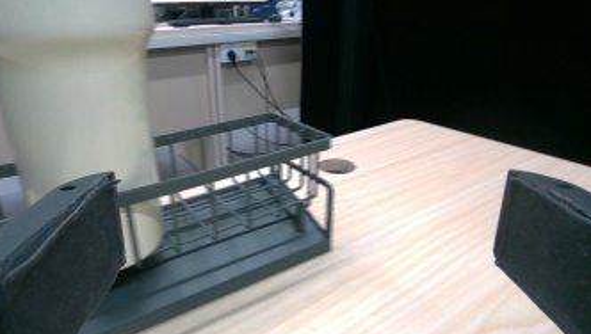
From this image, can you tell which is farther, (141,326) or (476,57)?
(476,57)

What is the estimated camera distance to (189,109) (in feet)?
5.378

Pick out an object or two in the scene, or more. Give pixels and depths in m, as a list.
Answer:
- tumbler (64, 75): 0.185 m

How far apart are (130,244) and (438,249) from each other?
0.249m

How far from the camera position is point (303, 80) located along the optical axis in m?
1.607

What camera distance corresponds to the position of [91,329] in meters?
0.234

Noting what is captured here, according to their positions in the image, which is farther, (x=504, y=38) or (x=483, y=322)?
(x=504, y=38)

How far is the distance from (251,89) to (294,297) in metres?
1.574

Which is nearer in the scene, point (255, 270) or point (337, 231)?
point (255, 270)

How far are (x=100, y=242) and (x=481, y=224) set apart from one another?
14.59 inches

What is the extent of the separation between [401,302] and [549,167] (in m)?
0.345

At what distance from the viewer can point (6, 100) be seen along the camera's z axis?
19.1 centimetres

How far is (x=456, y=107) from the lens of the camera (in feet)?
4.394

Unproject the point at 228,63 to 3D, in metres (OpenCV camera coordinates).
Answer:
(-0.295, -0.461, 1.683)

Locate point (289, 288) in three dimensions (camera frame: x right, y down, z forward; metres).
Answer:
(-0.005, 0.091, 0.292)

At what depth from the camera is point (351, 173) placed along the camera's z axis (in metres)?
0.486

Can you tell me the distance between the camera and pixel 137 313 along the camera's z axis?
0.249 m

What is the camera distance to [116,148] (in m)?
0.214
